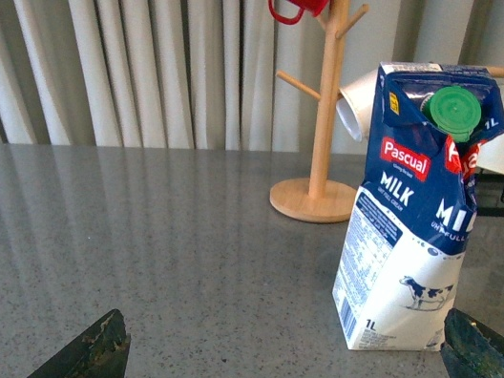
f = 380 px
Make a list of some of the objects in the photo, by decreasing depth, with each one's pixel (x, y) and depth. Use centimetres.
1. wooden mug tree: [315, 199]; 51.6 cm
2. white mug: [354, 109]; 43.7 cm

